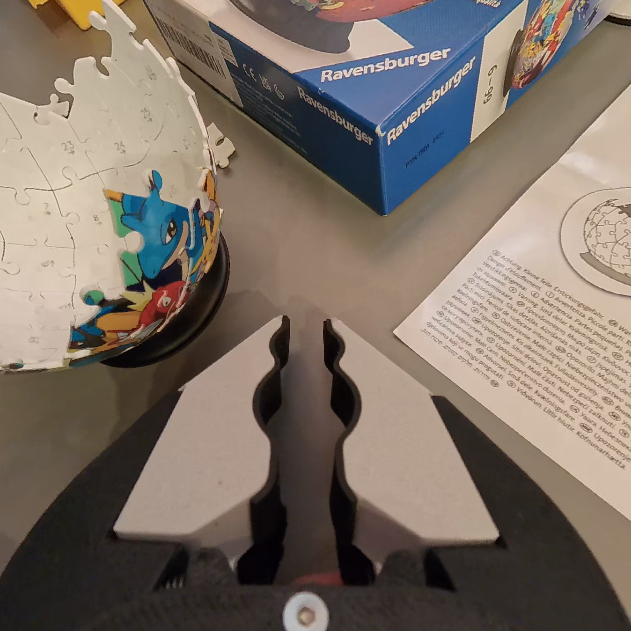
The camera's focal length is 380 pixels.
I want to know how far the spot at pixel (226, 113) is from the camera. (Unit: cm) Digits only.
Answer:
23.3
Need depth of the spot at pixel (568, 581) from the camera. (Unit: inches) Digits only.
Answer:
2.1
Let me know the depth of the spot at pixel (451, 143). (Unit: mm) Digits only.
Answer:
175
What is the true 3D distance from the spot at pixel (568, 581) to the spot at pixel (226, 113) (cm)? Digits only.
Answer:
25.3
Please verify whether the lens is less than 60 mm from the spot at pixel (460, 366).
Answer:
No
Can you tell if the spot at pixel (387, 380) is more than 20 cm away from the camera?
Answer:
No
